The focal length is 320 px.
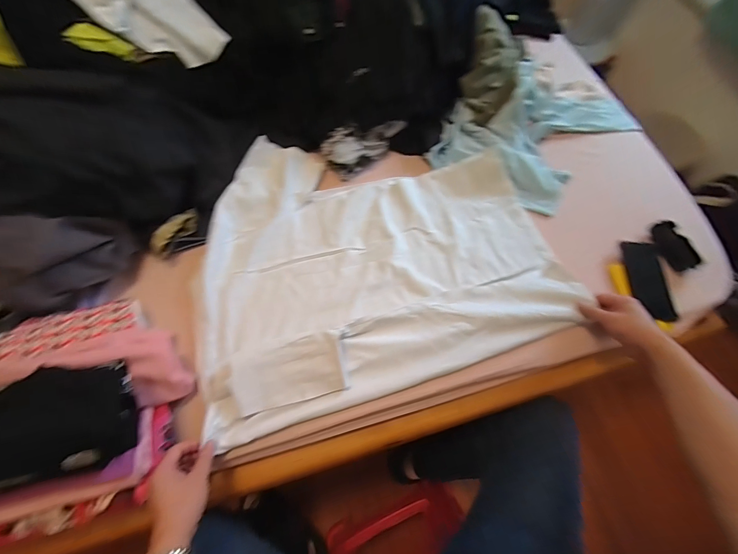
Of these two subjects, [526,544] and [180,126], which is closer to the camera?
[526,544]

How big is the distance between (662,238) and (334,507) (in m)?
1.041

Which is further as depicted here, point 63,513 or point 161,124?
point 161,124

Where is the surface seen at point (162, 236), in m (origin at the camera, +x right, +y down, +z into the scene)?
(-0.409, -0.081, 0.642)

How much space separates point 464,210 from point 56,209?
73.9 centimetres

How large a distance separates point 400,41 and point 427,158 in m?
0.232

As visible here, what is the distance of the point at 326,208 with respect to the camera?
0.703m

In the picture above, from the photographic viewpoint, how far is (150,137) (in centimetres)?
59.6

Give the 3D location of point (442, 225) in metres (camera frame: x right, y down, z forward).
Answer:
(0.156, -0.111, 0.691)

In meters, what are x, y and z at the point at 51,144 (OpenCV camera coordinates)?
(-0.496, -0.207, 0.506)

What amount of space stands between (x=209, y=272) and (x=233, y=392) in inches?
9.43

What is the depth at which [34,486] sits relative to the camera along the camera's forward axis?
43.1 centimetres

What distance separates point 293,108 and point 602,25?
1401 millimetres

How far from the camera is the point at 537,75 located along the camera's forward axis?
720mm

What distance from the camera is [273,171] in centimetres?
70.1

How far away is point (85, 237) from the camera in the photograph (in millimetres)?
565

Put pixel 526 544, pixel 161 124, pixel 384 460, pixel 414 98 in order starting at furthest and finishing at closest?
1. pixel 384 460
2. pixel 414 98
3. pixel 161 124
4. pixel 526 544

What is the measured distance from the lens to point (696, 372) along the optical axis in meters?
0.419

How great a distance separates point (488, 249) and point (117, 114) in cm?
72.2

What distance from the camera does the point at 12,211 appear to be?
498 millimetres

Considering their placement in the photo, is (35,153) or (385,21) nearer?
(35,153)

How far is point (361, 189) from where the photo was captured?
713 millimetres

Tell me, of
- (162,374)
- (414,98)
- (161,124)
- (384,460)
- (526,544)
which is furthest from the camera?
(384,460)
